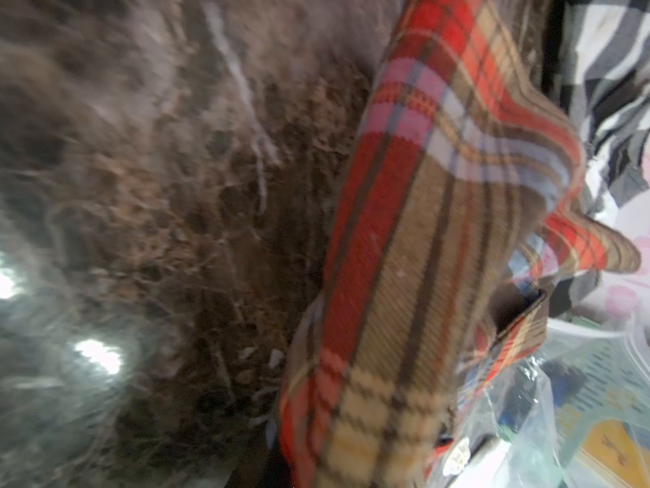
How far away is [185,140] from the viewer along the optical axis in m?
0.087

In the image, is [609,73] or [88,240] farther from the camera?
[609,73]

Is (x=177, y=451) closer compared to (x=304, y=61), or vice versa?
(x=304, y=61)

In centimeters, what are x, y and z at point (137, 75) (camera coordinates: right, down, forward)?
(-5.3, -4.4, 7.5)

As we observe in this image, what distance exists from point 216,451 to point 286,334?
64mm

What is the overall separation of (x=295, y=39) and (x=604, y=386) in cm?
67.6

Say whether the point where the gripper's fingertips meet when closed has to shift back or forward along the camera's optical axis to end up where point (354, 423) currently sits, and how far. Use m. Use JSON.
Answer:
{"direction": "back", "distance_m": 0.041}

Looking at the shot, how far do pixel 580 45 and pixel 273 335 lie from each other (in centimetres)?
23.9

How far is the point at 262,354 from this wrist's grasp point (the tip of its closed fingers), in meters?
0.047

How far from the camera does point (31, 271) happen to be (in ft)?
0.248

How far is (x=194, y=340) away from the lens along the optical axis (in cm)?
11.0

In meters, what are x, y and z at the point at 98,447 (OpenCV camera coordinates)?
(-0.086, 0.072, 0.102)

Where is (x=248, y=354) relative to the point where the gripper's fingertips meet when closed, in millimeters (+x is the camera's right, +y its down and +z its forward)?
(-35, -2, 32)

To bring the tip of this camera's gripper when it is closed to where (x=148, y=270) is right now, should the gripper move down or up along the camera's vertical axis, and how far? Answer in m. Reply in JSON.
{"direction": "up", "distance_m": 0.042}

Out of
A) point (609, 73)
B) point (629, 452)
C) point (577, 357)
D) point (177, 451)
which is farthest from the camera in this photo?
point (577, 357)

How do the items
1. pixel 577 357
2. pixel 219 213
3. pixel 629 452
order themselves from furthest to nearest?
1. pixel 577 357
2. pixel 629 452
3. pixel 219 213

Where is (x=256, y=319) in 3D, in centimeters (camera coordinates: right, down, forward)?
(-3.1, 3.2, 12.4)

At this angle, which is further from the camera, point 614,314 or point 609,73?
point 614,314

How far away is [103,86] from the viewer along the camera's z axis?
0.072 m

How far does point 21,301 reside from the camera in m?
0.076

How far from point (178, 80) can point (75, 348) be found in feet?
0.285

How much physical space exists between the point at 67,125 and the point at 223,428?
0.131 meters

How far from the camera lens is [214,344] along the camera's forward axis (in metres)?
0.116

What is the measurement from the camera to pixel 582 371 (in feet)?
1.617

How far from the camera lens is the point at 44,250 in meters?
0.076

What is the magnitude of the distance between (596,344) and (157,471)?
704 millimetres

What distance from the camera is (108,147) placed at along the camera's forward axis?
77 mm
